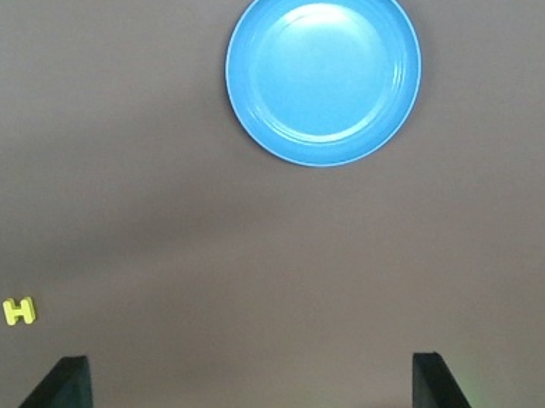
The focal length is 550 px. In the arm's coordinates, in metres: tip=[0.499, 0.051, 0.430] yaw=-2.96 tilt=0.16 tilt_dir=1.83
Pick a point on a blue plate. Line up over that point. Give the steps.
Blue plate: at (324, 49)
Where the gripper would land: (269, 110)
Error right in the image ≈ 0.058 m
Error up in the image ≈ 0.062 m
Image right, in the arm's axes = (cos(yaw), sin(yaw)) = (cos(-2.96), sin(-2.96)) = (-0.984, -0.181)
Image up, in the arm's axes = (-sin(yaw), cos(yaw)) = (0.181, -0.984)
Move = error right × image right + error up × image up = 0.058 × (-0.984, -0.181) + 0.062 × (0.181, -0.984) = (-0.046, -0.072) m
Goal = tip + move = (0.499, 0.051) + (-0.046, -0.072) = (0.453, -0.021) m
Distance to move = √((-0.046)² + (-0.072)²) = 0.085 m
Lined up already (within 0.02 m)? 0.085 ≥ 0.02, so no
